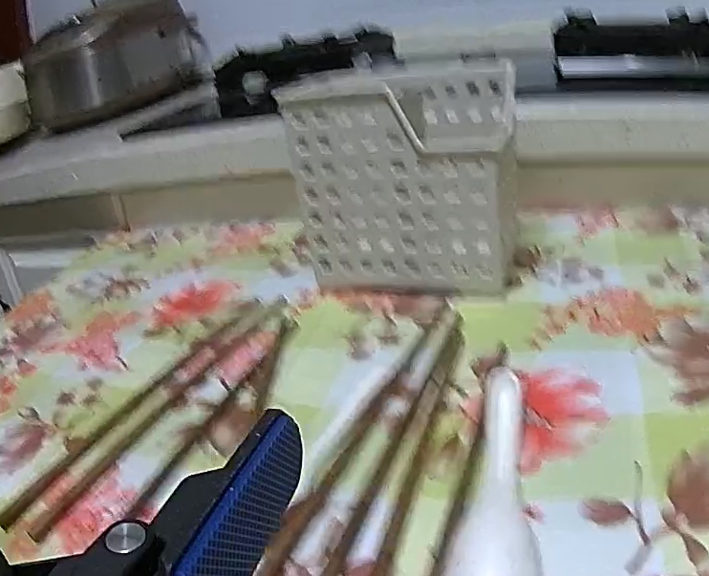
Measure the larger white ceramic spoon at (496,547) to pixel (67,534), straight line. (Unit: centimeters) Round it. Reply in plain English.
Roughly 21 cm.
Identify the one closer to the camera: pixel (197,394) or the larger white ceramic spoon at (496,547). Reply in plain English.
The larger white ceramic spoon at (496,547) is nearer the lens.
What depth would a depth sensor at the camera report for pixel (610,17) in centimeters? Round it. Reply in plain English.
Approximately 89 cm.
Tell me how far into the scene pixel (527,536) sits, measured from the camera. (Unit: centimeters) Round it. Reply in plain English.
Close to 21 cm.
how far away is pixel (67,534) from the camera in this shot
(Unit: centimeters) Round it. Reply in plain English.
Its depth is about 26 cm.
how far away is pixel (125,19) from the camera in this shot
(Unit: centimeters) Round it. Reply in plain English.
Close to 88 cm.
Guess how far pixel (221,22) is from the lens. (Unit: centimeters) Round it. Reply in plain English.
Around 114 cm.
